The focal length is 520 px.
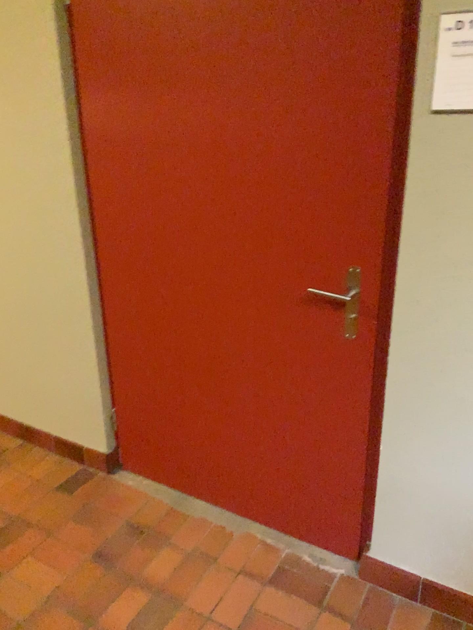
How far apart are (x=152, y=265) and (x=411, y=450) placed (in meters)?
1.08

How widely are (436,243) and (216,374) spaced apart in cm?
92

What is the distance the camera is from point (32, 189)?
2.12 m

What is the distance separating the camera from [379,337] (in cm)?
158

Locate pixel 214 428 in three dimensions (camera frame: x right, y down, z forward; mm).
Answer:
(-82, 467, 2031)

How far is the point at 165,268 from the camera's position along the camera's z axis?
1903mm

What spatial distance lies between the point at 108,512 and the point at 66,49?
174cm

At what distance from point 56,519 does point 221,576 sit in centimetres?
72

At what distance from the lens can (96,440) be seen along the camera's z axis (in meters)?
2.39

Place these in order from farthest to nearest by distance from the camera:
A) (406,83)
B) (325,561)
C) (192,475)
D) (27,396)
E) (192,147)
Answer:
(27,396) > (192,475) > (325,561) > (192,147) > (406,83)

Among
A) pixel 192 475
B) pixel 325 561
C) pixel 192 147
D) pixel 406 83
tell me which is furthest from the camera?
pixel 192 475

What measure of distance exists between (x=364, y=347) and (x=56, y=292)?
133 cm

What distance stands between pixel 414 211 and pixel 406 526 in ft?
3.28

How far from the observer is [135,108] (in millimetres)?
1756

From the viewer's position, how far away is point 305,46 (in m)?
1.41

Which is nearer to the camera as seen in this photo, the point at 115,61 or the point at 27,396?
the point at 115,61

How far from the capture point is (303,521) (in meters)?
1.93

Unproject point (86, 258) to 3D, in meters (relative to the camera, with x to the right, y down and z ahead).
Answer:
(-0.60, -0.20, 2.09)

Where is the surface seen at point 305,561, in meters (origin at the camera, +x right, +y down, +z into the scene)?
(0.25, 0.90, 1.85)

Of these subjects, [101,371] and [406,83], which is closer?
[406,83]

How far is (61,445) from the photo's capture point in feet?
8.18

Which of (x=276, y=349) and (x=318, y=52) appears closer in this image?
(x=318, y=52)

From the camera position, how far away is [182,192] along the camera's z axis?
5.78 feet
